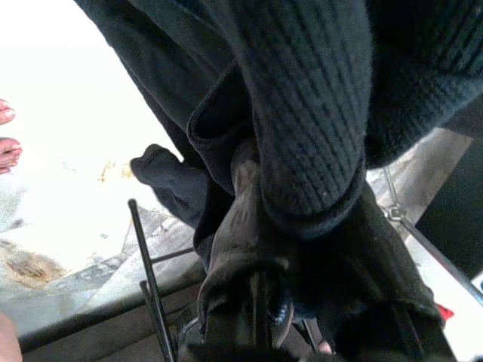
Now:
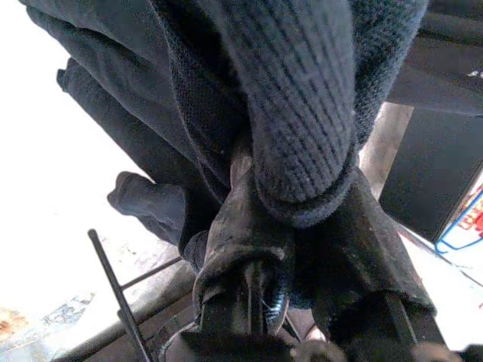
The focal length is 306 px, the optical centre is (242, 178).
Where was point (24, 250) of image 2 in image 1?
[70, 208]
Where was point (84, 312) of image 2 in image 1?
[111, 276]
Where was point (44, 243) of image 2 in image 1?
[87, 206]
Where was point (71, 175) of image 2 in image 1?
[123, 146]
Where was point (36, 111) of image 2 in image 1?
[104, 80]
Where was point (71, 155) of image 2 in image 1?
[126, 127]
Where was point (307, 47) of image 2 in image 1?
moved
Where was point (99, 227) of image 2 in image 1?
[138, 199]
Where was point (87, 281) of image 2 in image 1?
[118, 248]
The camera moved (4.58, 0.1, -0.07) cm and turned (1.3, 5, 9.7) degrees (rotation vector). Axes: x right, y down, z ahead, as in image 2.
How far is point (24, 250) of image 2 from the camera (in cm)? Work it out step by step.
In image 1: (70, 208)
Lens distortion: small
With the camera's turn undone = (70, 208) rotated by (-1.3, -5, -9.7) degrees = (41, 249)
Shift in x = 41 − 24 = 17 px
Pixels from centre = 41 − 242 = -201 px
Depth = (focal length × move right − pixels from centre × move ahead) / shift = (306 × 4.58 − (-201) × (-0.07)) / 17 = (1401.48 − 14.07) / 17 = 1387.41 / 17 = 81.6 cm
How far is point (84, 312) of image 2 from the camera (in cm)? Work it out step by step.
In image 1: (111, 276)
Lens distortion: small
With the camera's turn undone = (111, 276) rotated by (-1.3, -5, -9.7) degrees = (97, 312)
Shift in x = 97 − 84 = 13 px
Pixels from centre = 97 − 242 = -145 px
Depth = (focal length × move right − pixels from centre × move ahead) / shift = (306 × 4.58 − (-145) × (-0.07)) / 13 = (1401.48 − 10.15) / 13 = 1391.33 / 13 = 107.0 cm
